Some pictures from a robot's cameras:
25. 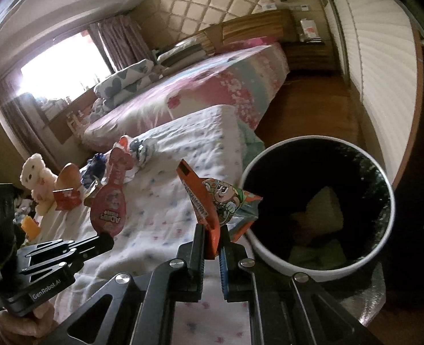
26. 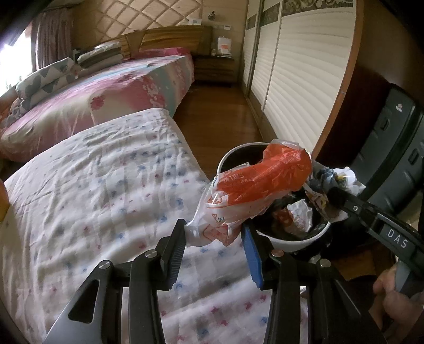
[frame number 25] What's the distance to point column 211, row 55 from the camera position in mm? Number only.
1879
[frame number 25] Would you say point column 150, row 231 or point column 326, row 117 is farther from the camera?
point column 326, row 117
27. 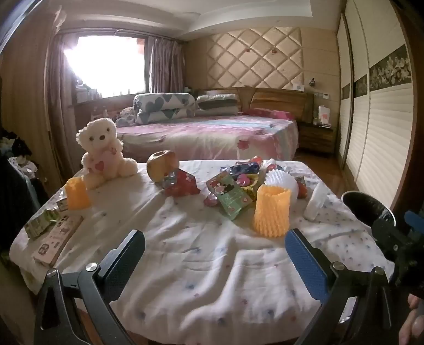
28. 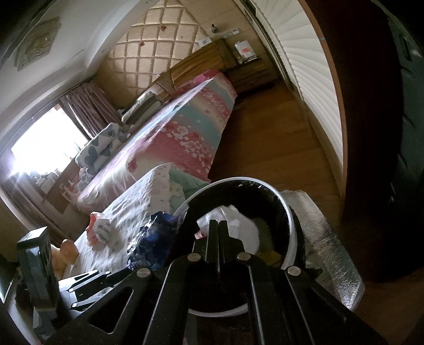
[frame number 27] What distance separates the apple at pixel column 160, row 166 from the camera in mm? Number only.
430
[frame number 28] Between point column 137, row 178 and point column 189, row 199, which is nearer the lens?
point column 189, row 199
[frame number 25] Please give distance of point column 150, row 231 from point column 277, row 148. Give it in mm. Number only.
203
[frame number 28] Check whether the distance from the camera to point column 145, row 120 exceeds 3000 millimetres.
No
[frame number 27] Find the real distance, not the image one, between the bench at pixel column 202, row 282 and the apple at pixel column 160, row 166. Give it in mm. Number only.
329
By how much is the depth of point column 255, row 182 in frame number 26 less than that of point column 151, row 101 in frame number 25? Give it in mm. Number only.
659
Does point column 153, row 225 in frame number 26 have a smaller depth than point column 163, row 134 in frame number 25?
Yes
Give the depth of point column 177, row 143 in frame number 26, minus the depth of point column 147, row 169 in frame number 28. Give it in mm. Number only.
-433
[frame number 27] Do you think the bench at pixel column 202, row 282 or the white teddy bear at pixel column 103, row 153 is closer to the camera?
bench
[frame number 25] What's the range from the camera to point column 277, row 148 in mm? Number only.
243
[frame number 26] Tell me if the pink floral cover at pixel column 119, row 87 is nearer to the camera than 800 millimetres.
Yes
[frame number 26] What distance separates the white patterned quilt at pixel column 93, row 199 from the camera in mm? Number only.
167
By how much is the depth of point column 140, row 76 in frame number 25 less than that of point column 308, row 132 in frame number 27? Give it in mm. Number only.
631
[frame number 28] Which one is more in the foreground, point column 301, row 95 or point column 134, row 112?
point column 301, row 95
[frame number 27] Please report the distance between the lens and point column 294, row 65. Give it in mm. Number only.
2112
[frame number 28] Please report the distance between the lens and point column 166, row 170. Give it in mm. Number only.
438
